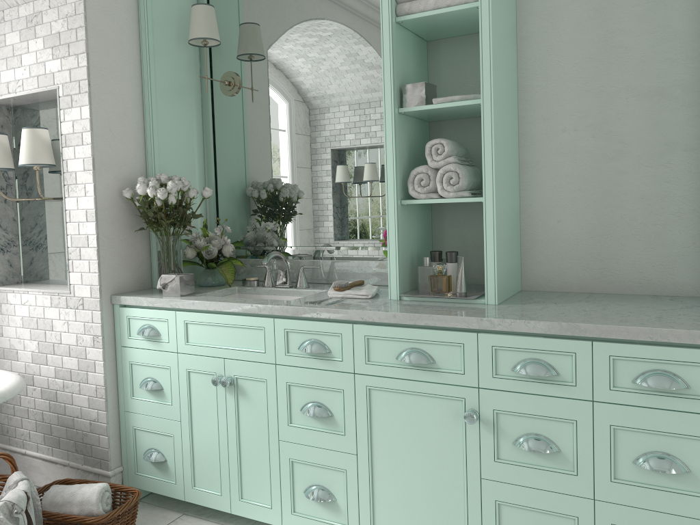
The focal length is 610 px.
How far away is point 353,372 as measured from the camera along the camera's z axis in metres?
2.56

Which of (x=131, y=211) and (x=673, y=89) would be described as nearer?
(x=673, y=89)

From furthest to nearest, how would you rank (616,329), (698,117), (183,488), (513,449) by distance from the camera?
(183,488)
(698,117)
(513,449)
(616,329)

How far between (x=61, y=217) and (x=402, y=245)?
209 cm

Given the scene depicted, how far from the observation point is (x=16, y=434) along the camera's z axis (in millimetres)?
3587

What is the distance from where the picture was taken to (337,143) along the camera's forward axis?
3.35 meters

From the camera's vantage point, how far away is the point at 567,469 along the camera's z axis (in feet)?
7.12

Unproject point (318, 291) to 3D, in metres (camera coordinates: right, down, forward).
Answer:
(-0.17, 0.29, 3.18)

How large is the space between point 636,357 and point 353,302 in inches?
46.5

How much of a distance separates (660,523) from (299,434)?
4.72 feet

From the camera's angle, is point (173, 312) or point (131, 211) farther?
point (131, 211)

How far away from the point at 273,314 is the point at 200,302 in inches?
17.0

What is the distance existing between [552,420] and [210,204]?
2425 millimetres

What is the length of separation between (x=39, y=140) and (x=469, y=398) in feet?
8.42

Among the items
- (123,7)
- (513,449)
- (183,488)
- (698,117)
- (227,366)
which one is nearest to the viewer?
(513,449)

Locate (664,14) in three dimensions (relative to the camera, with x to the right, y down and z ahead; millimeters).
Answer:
(1329, -944, 2563)

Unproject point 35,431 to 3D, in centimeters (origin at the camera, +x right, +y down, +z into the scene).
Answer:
(-182, 113, 351)

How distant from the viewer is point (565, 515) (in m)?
2.18

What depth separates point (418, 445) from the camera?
2441 mm

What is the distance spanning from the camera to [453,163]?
2.65 meters

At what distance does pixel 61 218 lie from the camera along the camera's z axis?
3.55m

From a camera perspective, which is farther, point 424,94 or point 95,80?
point 95,80

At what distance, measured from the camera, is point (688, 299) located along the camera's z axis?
2.53m
